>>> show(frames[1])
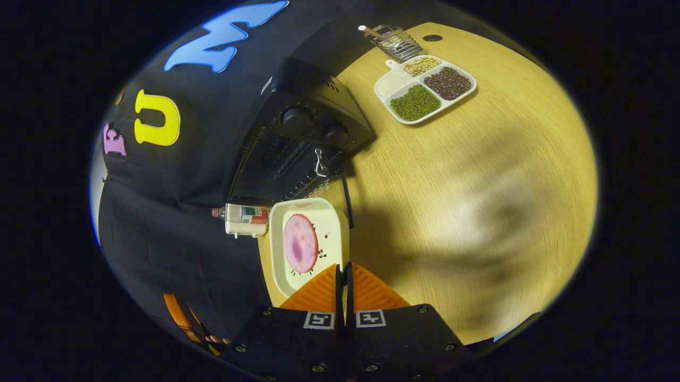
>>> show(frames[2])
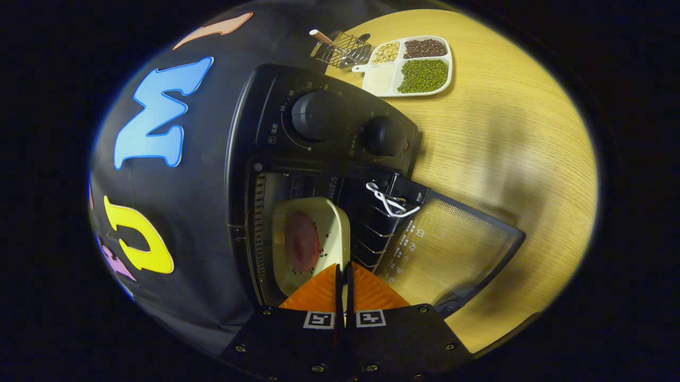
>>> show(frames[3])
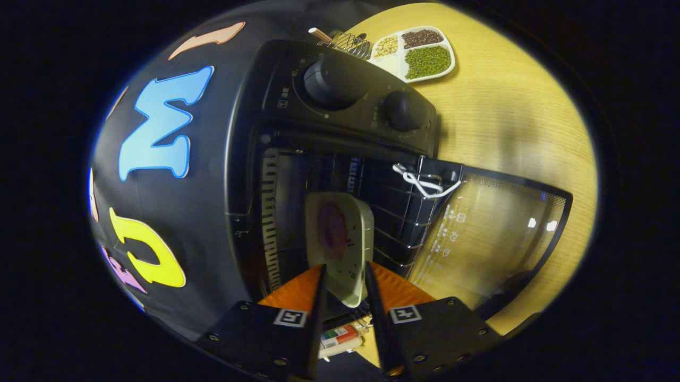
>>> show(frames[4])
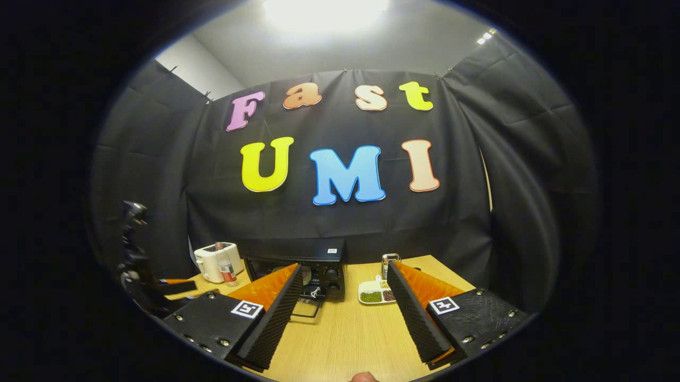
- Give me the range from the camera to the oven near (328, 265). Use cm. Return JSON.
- {"result_cm": 45.0}
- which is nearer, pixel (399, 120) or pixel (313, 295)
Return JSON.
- {"result": "pixel (313, 295)"}
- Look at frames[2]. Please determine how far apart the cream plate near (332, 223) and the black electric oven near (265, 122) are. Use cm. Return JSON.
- {"result_cm": 10.1}
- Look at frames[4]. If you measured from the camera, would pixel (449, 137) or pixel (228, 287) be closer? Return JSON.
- {"result": "pixel (228, 287)"}
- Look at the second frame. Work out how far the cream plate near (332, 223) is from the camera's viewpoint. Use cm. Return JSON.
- {"result_cm": 14.1}
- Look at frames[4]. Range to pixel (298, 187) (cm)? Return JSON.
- {"result_cm": 81.1}
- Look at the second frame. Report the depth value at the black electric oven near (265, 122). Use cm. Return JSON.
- {"result_cm": 8.2}
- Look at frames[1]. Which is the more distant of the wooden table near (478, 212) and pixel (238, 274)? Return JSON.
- {"result": "pixel (238, 274)"}
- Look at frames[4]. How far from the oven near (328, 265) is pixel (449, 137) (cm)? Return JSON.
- {"result_cm": 92.2}
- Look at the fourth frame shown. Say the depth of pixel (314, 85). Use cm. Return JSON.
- {"result_cm": 81.6}
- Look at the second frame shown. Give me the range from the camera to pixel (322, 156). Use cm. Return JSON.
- {"result_cm": 11.3}
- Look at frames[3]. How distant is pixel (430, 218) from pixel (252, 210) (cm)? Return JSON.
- {"result_cm": 12.3}
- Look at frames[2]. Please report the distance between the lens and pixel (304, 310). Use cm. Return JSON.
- {"result_cm": 7.2}
